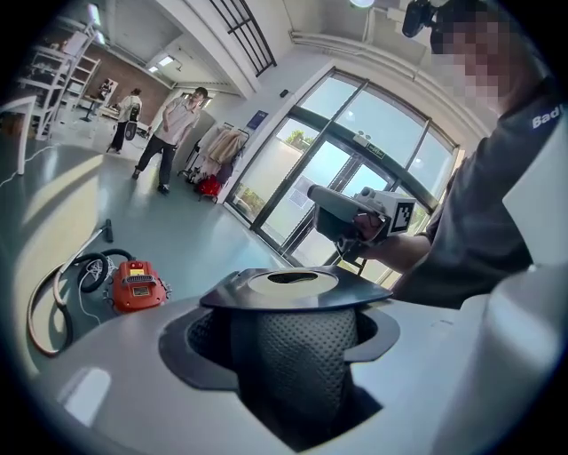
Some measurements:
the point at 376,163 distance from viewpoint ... 2.01 m
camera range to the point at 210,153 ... 2.04 m
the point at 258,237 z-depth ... 2.67 m
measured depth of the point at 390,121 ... 1.83 m
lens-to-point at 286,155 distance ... 2.55 m
